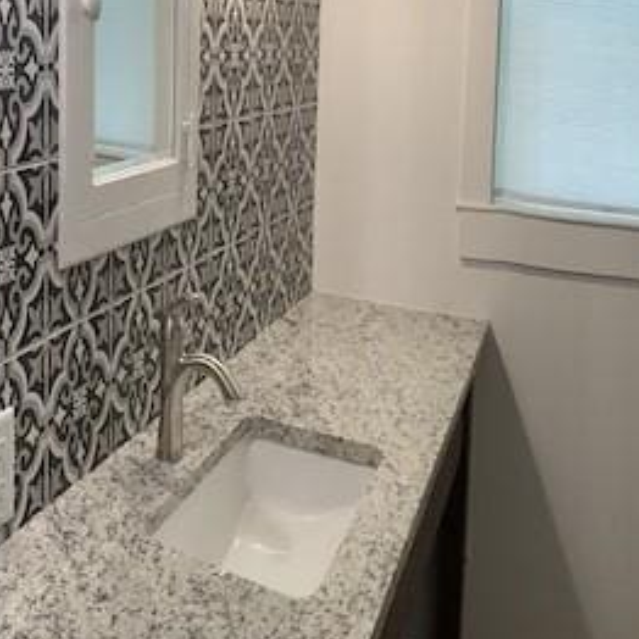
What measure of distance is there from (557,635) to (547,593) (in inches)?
3.9

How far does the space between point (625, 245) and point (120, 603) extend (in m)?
1.37

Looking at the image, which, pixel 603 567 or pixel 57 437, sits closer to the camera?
pixel 57 437

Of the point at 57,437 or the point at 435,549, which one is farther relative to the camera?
the point at 435,549

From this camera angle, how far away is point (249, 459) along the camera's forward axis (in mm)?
1747

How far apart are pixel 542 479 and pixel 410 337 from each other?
471 mm

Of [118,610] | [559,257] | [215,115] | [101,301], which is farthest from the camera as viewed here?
[559,257]

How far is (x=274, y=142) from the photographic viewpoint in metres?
2.07

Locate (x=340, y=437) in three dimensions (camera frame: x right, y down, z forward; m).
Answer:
(0.04, 0.19, 1.69)

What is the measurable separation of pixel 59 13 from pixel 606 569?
170 cm

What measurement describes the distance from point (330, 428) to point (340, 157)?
32.0 inches

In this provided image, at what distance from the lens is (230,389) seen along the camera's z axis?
154cm

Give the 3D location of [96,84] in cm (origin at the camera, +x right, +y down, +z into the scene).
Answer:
(-29, -31, 138)

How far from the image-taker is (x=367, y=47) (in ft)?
7.40

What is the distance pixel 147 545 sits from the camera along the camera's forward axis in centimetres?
132

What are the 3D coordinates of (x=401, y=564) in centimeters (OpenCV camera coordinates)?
(11, 31, 135)

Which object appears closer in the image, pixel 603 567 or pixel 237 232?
pixel 237 232

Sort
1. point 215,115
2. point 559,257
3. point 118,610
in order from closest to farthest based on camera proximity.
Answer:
point 118,610, point 215,115, point 559,257

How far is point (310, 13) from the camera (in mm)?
2214

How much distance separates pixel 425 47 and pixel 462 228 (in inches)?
15.6

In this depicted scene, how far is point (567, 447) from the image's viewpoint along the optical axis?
229 cm

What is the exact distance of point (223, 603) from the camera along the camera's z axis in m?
1.22

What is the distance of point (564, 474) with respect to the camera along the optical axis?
7.57ft
